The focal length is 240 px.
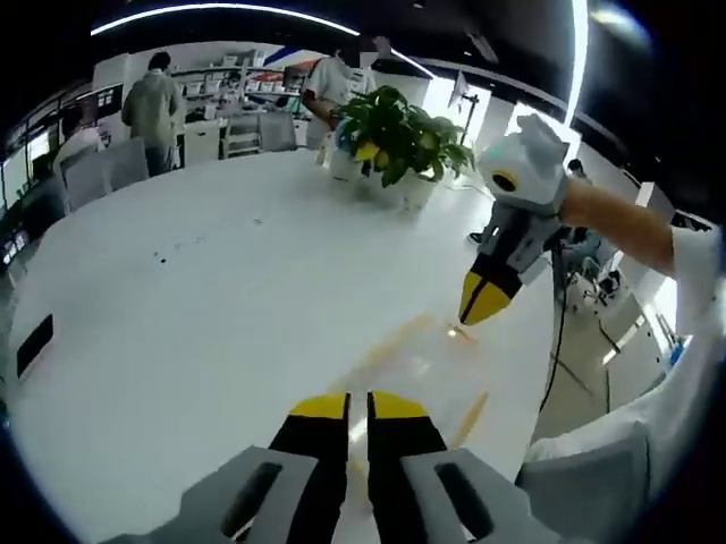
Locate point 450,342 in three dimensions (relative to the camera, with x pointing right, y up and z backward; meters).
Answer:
(0.130, -0.089, -0.322)

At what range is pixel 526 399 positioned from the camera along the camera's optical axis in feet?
0.855

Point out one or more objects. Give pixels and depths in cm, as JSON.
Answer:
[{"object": "leafy green potted plant", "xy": [397, 142], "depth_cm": 50.6}, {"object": "broad white round table", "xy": [193, 317], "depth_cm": 25.5}]

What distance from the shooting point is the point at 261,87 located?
11.459ft

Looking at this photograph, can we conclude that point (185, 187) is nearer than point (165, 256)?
No

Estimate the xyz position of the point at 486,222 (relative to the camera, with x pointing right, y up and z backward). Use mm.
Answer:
(473, 220, -799)

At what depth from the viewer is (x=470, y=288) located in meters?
0.210

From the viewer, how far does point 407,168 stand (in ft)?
1.773

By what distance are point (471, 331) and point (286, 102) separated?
4.751m

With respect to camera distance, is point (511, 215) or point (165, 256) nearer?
point (511, 215)

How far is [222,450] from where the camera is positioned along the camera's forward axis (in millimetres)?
155

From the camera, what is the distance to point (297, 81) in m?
3.104

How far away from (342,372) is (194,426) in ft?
0.578

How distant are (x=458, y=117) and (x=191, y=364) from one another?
2.325m

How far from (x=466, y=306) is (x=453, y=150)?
0.499 m

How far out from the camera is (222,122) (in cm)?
205.0

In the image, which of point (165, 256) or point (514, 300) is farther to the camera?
point (514, 300)

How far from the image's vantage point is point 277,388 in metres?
0.223
